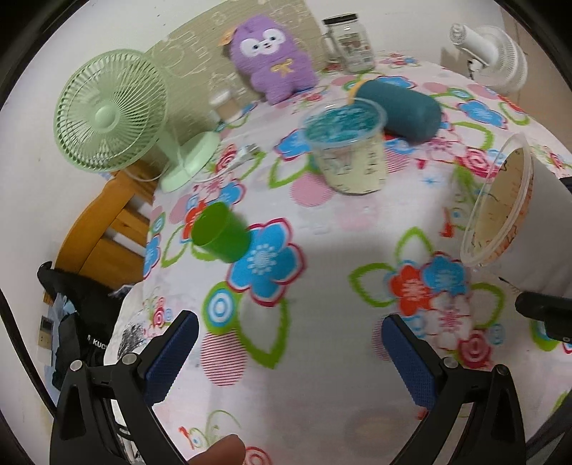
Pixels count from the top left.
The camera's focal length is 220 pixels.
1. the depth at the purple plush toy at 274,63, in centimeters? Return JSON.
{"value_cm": 31.7}
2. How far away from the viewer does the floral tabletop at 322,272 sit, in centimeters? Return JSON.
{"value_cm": 18.7}
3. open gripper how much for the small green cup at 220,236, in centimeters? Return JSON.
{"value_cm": 4.7}
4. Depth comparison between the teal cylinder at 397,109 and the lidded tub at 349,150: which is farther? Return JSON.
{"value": "teal cylinder"}
